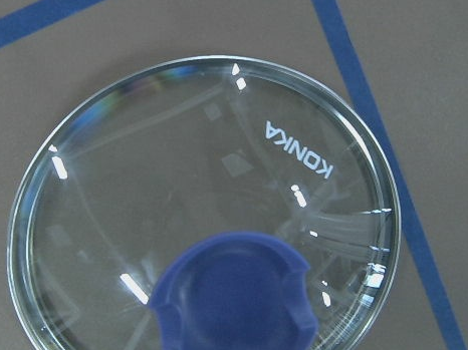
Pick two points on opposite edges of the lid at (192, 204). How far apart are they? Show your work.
Actual span ≈ 17.2 cm
Edge pixels: (14, 204), (397, 204)
Apparent span = 397 - 14 = 383 px
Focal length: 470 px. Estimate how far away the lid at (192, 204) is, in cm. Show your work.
Distance from the camera = focal length × actual span / apparent span = 470 × 17.2 / 383 = 21.1 cm
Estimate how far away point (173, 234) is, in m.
0.21
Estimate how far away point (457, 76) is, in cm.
22.0
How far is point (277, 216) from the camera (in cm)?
21.6
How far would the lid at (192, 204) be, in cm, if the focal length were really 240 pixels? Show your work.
Distance from the camera = focal length × actual span / apparent span = 240 × 17.2 / 383 = 10.8 cm
